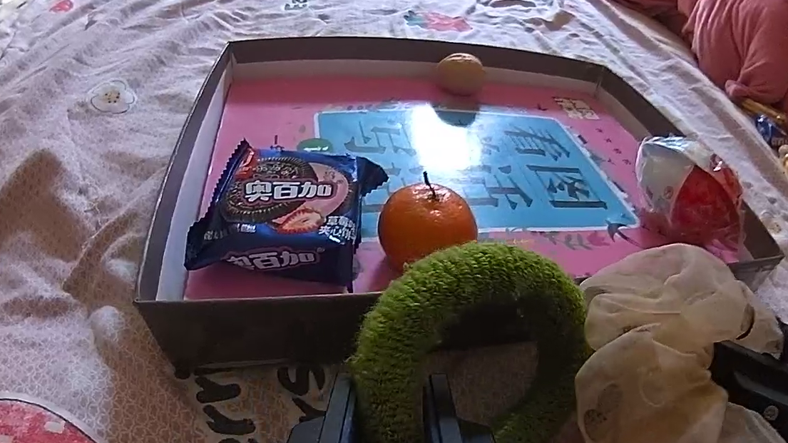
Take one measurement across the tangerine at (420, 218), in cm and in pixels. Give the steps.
Physical span ≈ 3.6 cm
Edge pixels: (379, 236), (465, 200)
Span in pixels = √((465 − 379)² + (236 − 200)²) = 93 px
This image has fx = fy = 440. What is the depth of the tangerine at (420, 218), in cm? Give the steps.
Depth = focal length × physical span ÷ span in pixels = 440 × 3.6 ÷ 93 = 17.0 cm
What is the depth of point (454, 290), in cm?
10.5
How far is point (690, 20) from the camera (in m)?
0.579
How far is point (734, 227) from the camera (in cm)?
17.7
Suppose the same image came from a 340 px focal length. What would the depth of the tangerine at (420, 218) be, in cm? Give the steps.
Depth = focal length × physical span ÷ span in pixels = 340 × 3.6 ÷ 93 = 13.2 cm
